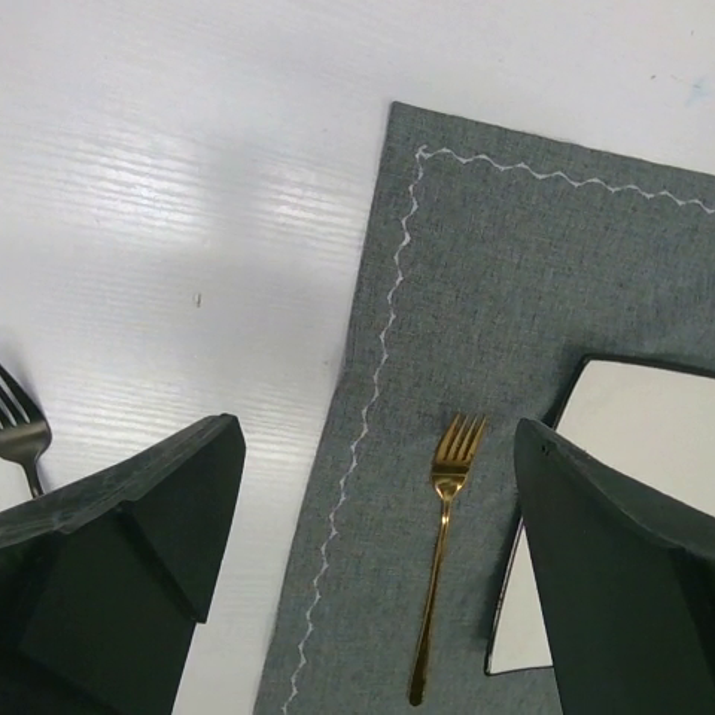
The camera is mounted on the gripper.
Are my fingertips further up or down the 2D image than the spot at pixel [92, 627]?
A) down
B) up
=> B) up
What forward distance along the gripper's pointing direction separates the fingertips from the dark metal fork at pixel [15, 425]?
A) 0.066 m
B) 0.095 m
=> A) 0.066 m
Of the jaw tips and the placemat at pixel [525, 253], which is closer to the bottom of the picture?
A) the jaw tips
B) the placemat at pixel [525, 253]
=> A) the jaw tips
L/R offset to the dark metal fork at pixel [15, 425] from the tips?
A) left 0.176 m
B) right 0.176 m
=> A) left 0.176 m
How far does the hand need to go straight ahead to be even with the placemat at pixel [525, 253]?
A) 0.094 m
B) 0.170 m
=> B) 0.170 m
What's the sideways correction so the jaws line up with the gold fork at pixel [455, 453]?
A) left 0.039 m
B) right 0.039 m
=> B) right 0.039 m
